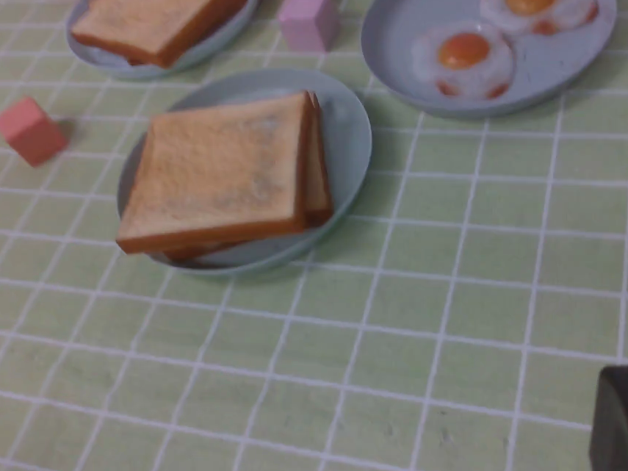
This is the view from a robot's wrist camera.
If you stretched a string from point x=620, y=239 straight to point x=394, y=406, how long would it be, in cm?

16.5 centimeters

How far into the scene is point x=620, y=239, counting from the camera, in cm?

37.9 centimeters

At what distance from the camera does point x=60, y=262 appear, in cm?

50.0 centimeters

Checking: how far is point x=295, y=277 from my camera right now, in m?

0.432 meters

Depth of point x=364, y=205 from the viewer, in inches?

17.7 inches

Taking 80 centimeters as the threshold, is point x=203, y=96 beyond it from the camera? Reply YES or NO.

NO

